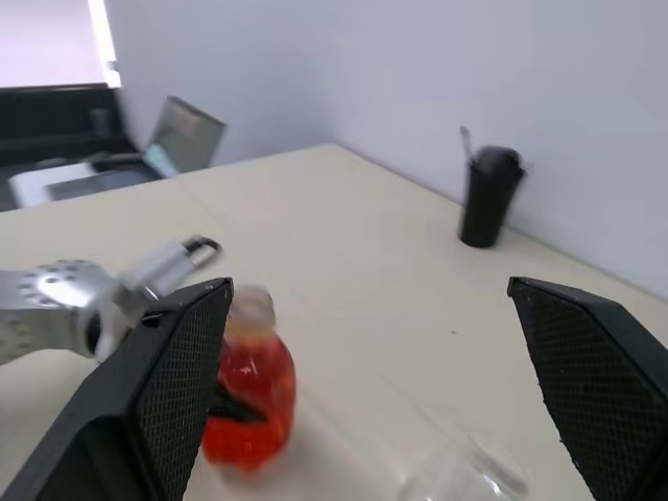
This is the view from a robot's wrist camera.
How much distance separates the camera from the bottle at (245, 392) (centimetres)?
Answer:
25.0 centimetres.
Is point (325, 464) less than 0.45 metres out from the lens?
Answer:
Yes.
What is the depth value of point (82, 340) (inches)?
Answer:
11.1 inches.
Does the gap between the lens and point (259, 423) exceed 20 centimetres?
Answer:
Yes.
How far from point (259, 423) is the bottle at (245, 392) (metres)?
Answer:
0.023 metres.
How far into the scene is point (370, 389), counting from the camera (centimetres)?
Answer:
39.8 centimetres.
